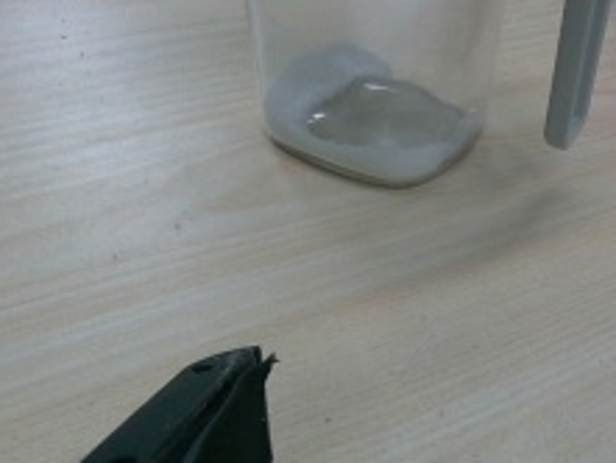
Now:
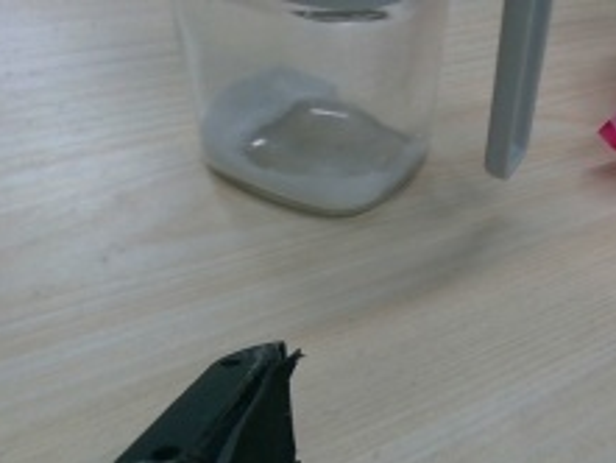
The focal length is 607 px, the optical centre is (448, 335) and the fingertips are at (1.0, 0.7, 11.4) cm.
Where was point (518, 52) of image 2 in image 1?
[583, 24]
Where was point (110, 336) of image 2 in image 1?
[184, 297]
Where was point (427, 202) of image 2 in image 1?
[485, 174]
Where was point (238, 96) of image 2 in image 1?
[300, 72]
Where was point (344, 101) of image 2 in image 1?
[400, 77]
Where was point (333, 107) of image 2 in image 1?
[389, 82]
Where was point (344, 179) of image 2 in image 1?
[402, 151]
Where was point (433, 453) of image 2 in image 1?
[494, 413]
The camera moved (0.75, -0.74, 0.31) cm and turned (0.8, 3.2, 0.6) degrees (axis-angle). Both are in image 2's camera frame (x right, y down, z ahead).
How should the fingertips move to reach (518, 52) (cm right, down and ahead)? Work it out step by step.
Match in image 1: (583, 24)
Lens distortion: small
With the camera's turn undone = (583, 24) rotated by (-0.8, -3.2, -0.6) degrees = (544, 37)
Disparity in x = 544 - 518 = 26 px
Pixels from centre = 544 - 448 = 96 px
Depth = (focal length * move right - pixels from centre * move ahead) / disparity = (607 * 0.75 - 96 * 0.31) / 26 = (455.25 - 29.76) / 26 = 425.49 / 26 = 16.4 cm
Right of the camera = (x - centre x) * depth / focal length = (518 - 448) * 16.4 / 607 = 1.9 cm
Down from the camera = (y - centre y) * depth / focal length = (52 - 335) * 16.4 / 607 = -7.6 cm
Offset = (right, down, depth) - fingertips = (1.9, -7.6, 16.4) - (1.0, 0.7, 11.4) = (0.9, -8.3, 5.0) cm
Between the fingers? no
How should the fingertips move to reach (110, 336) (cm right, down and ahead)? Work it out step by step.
Match in image 1: (184, 297)
Lens distortion: small
With the camera's turn undone = (184, 297) rotated by (-0.8, -3.2, -0.6) degrees = (143, 308)
Disparity in x = 143 - 110 = 33 px
Pixels from centre = 143 - 448 = -305 px
Depth = (focal length * move right - pixels from centre * move ahead) / disparity = (607 * 0.75 - (-305) * 0.31) / 33 = (455.25 - (-94.55)) / 33 = 549.8 / 33 = 16.7 cm
Right of the camera = (x - centre x) * depth / focal length = (110 - 448) * 16.7 / 607 = -9.3 cm
Down from the camera = (y - centre y) * depth / focal length = (336 - 335) * 16.7 / 607 = 0.0 cm
Offset = (right, down, depth) - fingertips = (-9.3, 0.0, 16.7) - (1.0, 0.7, 11.4) = (-10.3, -0.7, 5.3) cm
Between the fingers? no
